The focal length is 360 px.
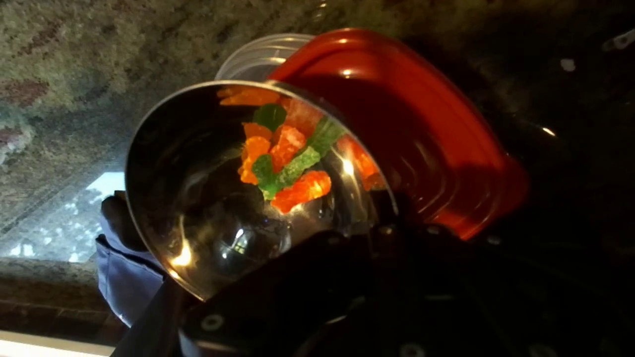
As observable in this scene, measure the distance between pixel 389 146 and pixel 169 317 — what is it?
273 mm

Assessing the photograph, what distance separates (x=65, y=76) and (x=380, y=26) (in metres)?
0.301

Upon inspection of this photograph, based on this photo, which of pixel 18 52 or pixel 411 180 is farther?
pixel 18 52

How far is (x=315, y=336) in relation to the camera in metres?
0.113

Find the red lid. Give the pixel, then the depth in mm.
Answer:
(447, 139), 191 mm

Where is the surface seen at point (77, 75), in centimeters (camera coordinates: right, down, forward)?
(-23.0, -10.0, 34.7)

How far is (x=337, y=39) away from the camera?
17.6cm

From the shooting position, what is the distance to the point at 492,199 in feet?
0.669

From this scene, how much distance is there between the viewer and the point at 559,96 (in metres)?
0.263

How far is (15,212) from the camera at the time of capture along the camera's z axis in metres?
0.508

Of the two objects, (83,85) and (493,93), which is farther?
(83,85)

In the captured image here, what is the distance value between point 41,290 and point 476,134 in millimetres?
749

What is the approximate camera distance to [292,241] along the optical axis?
20.6 centimetres

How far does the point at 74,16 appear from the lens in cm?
31.2

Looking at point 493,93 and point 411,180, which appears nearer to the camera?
point 411,180

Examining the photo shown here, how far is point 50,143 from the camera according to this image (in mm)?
410

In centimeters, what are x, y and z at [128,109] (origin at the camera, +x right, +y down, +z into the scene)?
(-18.7, -6.9, 35.7)

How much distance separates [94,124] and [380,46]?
0.336 meters
